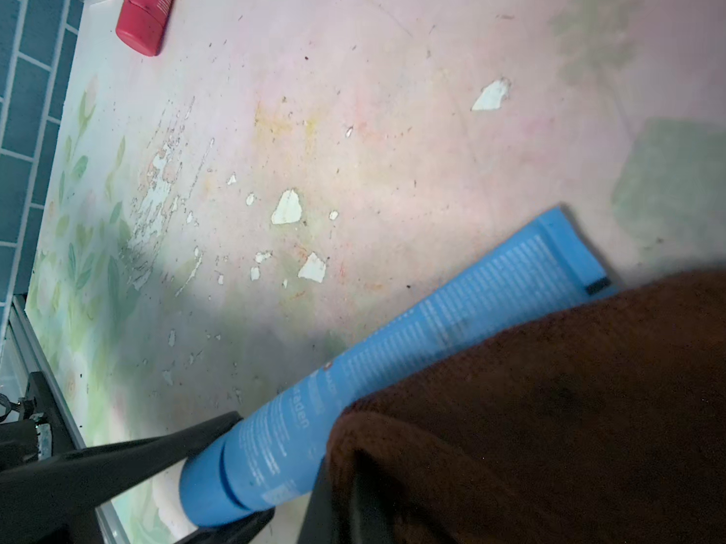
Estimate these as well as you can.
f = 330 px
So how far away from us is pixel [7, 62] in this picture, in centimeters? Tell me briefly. Pixel [7, 62] sits 40.9 cm from the camera.
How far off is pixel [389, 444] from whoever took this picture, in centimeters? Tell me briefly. From the viewpoint of this photo, pixel [389, 444] is 7.5 cm away.
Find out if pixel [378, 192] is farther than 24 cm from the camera No.
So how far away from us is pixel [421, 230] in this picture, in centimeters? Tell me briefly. The camera is separated from pixel [421, 230] by 13.0 cm.
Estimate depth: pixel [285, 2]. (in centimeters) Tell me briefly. Seen from the camera, pixel [285, 2] lies at a depth of 18.8 cm.
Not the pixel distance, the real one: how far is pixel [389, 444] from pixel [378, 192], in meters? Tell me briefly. The straight-line distance between pixel [389, 444] and pixel [378, 192] is 0.095 m.
